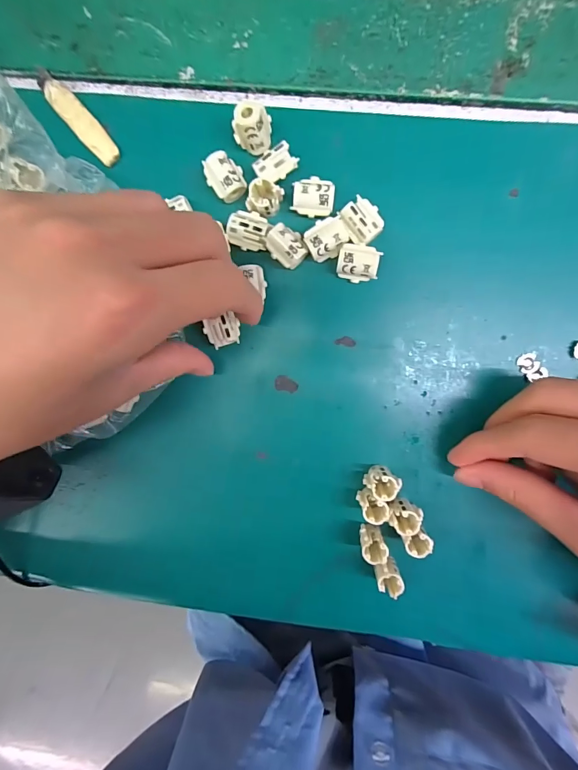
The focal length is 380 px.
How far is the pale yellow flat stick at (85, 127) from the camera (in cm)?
21.3
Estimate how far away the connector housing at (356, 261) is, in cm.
20.8
